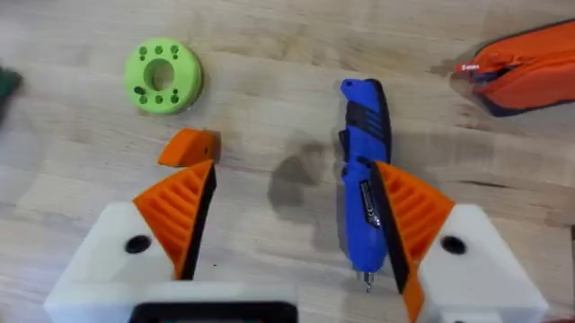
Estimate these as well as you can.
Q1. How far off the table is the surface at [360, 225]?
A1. 4.2 cm

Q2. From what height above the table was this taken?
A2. 38.2 cm

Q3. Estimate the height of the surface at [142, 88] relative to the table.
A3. 2.3 cm

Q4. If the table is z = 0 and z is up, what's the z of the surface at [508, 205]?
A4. 0.0 cm

